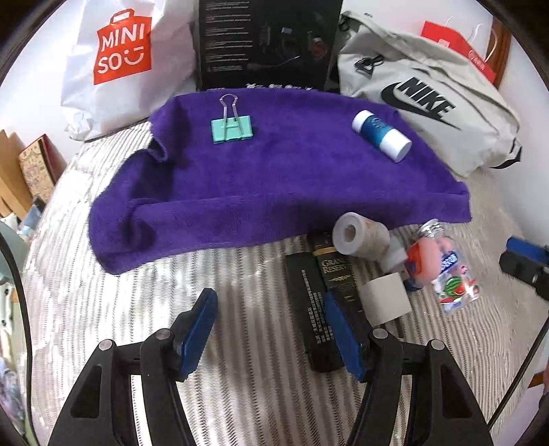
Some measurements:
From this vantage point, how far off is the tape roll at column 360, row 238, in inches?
4.8 in.
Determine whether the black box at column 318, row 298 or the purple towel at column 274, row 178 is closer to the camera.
The black box.
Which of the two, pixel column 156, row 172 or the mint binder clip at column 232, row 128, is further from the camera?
The mint binder clip at column 232, row 128.
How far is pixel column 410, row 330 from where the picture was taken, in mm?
121 mm.
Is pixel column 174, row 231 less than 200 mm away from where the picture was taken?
Yep.
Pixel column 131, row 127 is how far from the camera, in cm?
24.0 cm.
